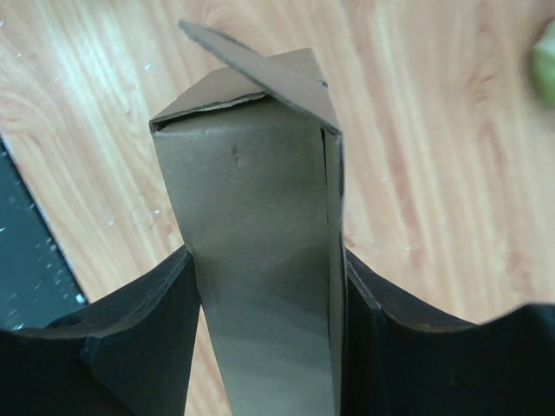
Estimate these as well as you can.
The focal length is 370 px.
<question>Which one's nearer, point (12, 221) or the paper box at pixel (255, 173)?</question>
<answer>the paper box at pixel (255, 173)</answer>
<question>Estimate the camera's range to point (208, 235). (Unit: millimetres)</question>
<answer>116 millimetres</answer>
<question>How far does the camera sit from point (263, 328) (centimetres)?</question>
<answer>13.2 centimetres</answer>
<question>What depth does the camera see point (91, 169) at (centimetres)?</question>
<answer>25.2 centimetres</answer>
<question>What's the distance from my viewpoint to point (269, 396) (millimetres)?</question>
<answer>147 millimetres</answer>
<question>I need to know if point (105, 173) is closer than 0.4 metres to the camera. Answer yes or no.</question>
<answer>yes</answer>
